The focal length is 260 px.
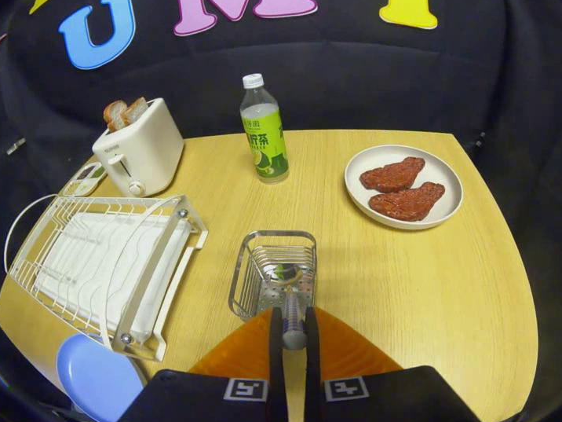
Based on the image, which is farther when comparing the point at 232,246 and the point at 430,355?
the point at 232,246

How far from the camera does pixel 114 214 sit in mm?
452

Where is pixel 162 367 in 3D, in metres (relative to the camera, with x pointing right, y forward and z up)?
(-0.156, 0.243, -0.227)

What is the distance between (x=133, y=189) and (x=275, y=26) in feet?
1.710

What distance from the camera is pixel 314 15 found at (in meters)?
0.419

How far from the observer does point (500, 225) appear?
30.8cm

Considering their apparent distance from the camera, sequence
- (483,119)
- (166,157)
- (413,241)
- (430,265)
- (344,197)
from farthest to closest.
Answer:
(483,119) > (166,157) > (344,197) > (413,241) > (430,265)

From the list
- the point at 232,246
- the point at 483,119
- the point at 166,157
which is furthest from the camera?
the point at 483,119

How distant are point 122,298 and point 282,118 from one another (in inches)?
24.03

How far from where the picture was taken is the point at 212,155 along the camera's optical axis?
1.852ft

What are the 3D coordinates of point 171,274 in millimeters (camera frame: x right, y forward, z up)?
(-157, 334, -103)

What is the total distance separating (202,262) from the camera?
0.359 meters

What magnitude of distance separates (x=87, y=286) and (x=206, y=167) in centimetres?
37.1

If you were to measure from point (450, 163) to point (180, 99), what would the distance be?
699 millimetres

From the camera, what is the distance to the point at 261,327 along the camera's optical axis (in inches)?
4.74

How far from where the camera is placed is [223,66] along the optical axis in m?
0.541

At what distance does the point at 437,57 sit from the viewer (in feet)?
1.517

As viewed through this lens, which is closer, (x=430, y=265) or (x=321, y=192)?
(x=430, y=265)

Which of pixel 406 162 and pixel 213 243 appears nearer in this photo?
pixel 213 243

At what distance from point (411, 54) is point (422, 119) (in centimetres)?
23.0

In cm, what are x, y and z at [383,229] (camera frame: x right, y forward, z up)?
(14.8, 35.0, -3.2)

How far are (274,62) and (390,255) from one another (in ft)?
1.818

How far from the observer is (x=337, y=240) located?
0.352 meters
